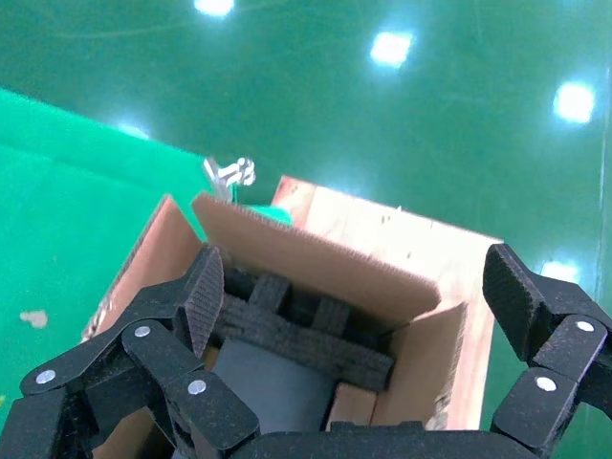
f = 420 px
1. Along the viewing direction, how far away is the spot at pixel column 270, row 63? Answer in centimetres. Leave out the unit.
63
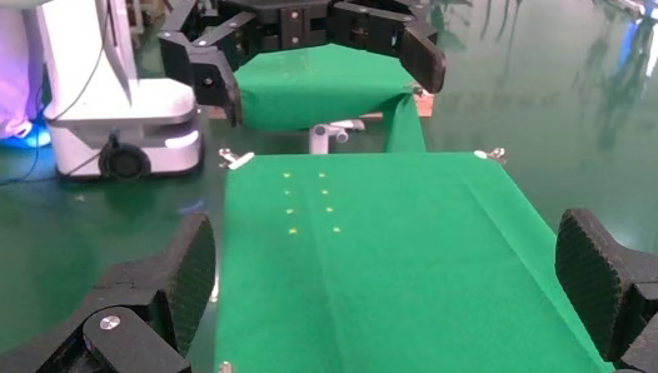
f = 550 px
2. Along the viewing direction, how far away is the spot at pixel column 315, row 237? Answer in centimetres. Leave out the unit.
86
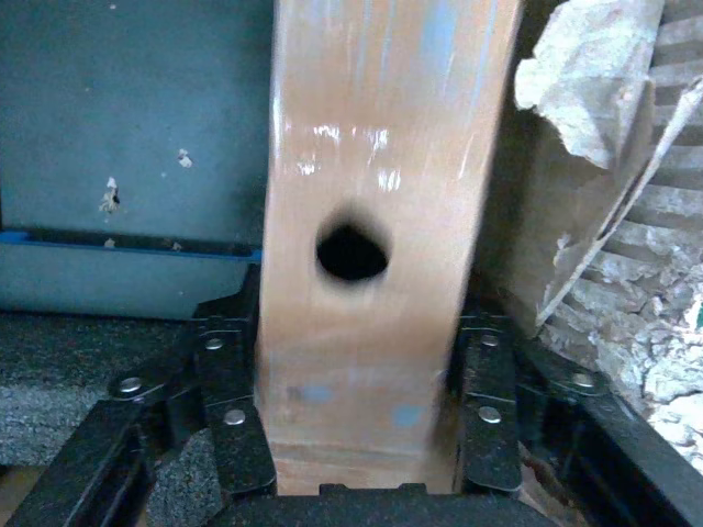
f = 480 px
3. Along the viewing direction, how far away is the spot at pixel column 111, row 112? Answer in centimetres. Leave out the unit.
26
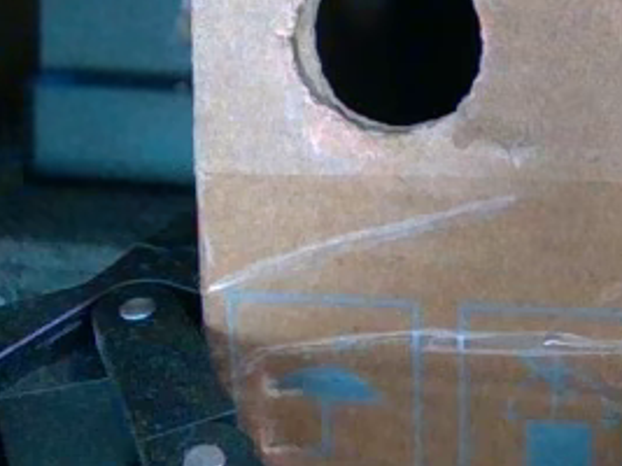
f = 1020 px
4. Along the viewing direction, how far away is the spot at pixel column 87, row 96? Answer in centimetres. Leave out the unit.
39
